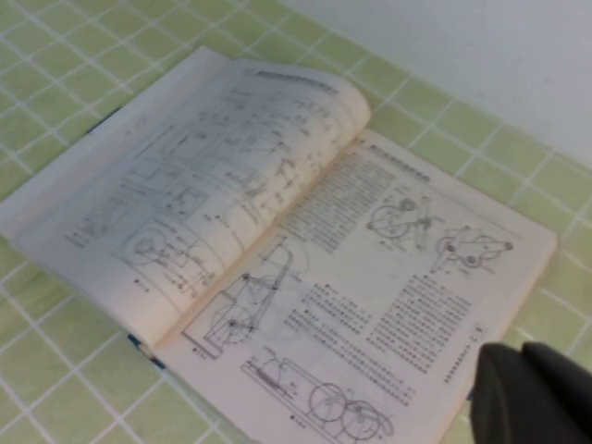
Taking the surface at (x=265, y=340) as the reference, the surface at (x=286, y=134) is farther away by 6 cm.
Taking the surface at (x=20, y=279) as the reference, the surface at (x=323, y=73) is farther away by 7 cm.
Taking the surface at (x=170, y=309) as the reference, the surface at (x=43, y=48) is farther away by 17 cm.
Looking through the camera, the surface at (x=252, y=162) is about 42 cm away.
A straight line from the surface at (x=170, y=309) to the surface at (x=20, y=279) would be 13 cm long.
